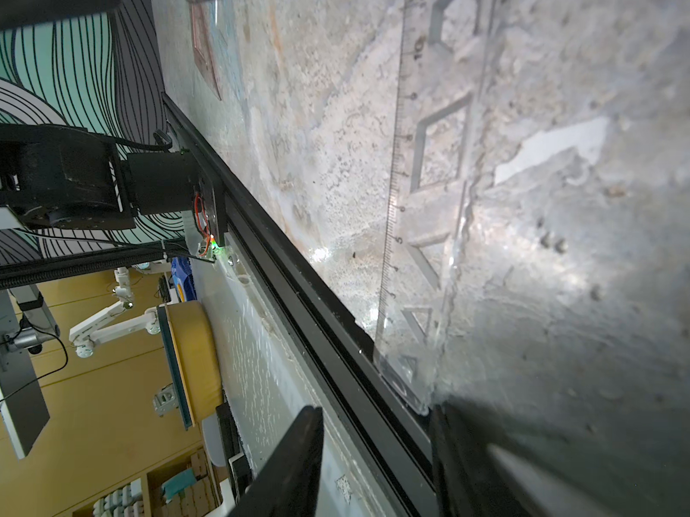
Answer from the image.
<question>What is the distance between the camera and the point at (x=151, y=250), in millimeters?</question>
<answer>655</answer>
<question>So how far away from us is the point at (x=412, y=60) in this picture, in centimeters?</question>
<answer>7.4</answer>
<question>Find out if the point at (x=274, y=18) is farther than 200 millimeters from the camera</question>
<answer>No</answer>
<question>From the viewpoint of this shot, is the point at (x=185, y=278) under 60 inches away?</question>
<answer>Yes</answer>
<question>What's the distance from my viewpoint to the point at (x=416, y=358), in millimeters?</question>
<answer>98</answer>
